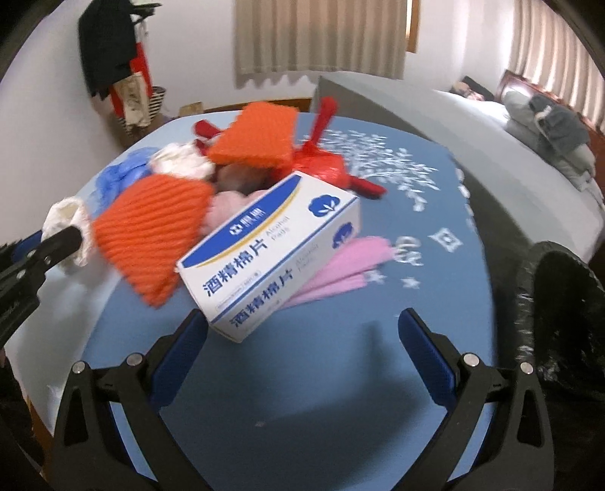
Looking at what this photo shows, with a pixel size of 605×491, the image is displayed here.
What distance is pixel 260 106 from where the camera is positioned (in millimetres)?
211

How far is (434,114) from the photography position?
672mm

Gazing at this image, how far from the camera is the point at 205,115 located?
40.9 cm

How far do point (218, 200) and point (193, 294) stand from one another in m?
0.074

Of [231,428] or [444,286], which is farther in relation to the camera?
[444,286]

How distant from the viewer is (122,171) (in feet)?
0.651

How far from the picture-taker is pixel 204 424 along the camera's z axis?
0.294 ft

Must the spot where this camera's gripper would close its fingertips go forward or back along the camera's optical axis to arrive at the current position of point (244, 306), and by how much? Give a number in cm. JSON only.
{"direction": "back", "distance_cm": 2.0}

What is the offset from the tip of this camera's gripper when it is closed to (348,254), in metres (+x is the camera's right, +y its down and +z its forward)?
(0.026, -0.032, 0.015)

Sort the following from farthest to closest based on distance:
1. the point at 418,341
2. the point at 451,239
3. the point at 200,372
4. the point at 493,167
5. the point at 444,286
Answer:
1. the point at 493,167
2. the point at 451,239
3. the point at 444,286
4. the point at 200,372
5. the point at 418,341

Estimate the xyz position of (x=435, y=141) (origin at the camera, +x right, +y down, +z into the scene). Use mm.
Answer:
(375, -304, 533)

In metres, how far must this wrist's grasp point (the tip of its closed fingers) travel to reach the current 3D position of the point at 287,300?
0.013

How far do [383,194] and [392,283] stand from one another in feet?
0.336

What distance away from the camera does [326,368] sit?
116 mm

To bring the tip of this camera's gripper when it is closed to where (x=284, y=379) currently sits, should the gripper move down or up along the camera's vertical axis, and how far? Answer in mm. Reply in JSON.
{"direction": "down", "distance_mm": 35}

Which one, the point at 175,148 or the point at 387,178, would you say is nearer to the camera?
the point at 175,148

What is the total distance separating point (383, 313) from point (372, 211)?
9.9cm

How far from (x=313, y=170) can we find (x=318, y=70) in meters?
2.032

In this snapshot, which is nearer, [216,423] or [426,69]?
[216,423]

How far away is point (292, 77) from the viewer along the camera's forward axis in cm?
162.7

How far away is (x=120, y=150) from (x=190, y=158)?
5.494 ft

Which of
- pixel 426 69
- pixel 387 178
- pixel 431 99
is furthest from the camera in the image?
pixel 426 69

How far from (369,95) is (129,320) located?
3.656ft

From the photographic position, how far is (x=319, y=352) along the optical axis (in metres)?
0.122

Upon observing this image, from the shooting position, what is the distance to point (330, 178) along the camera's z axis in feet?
0.546

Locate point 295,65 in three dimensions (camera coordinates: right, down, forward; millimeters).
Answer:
(-68, -1516, 1492)

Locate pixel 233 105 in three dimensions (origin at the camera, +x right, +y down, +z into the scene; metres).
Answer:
(-0.628, -1.270, 1.712)
